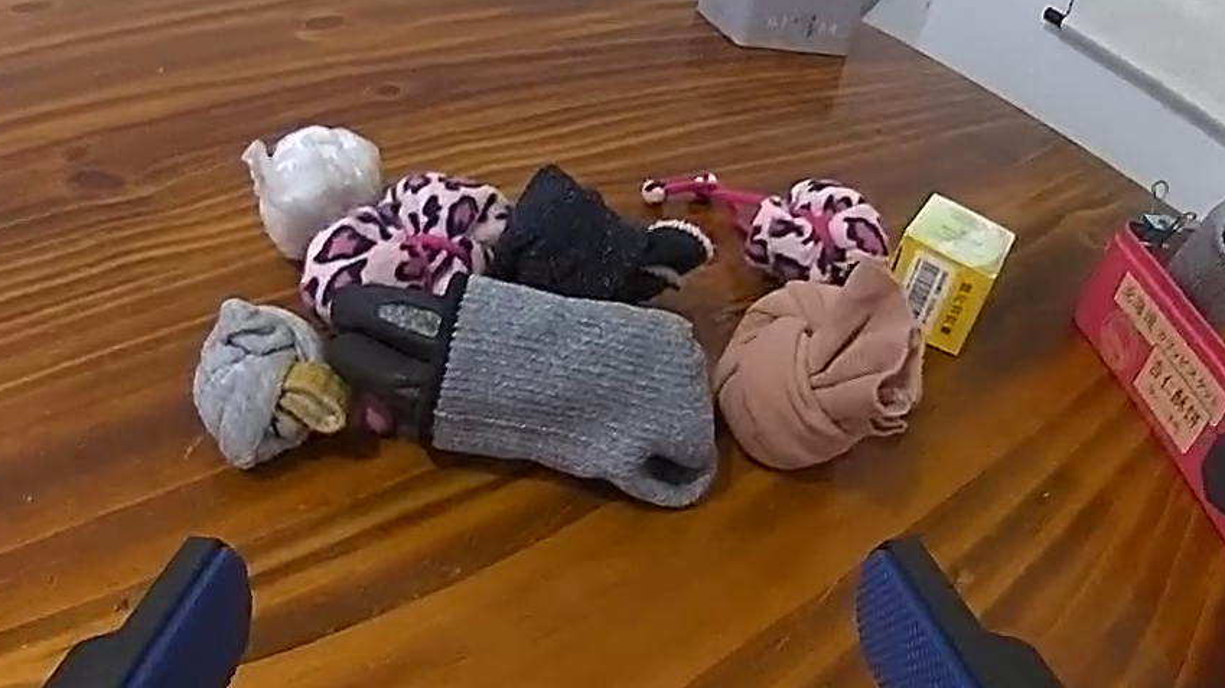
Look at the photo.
Along whichever side is longest, how long is the dark glove at (492, 369)? Round it. Tell me briefly.
Estimated 0.12 m.
Width across the dark glove at (492, 369), please. Round it. Tell me briefly.
The dark glove at (492, 369): about 0.05 m.
What's the z-distance of the yellow box at (950, 251) from the camera? Round it. Answer in a sentence.
The depth is 0.34 m.
